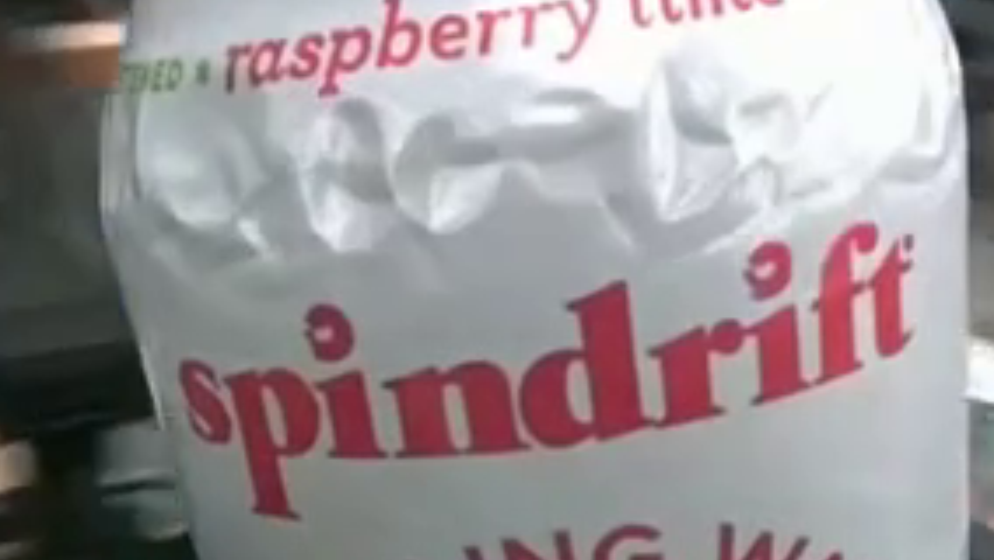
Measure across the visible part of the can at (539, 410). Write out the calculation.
Actual span ≈ 5.6 cm
Endpoints: (162, 417), (964, 404)
Apparent span = √((964 − 162)² + (417 − 404)²) = 802 px
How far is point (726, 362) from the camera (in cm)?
6.6
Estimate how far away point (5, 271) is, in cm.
49.2
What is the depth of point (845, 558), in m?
0.074
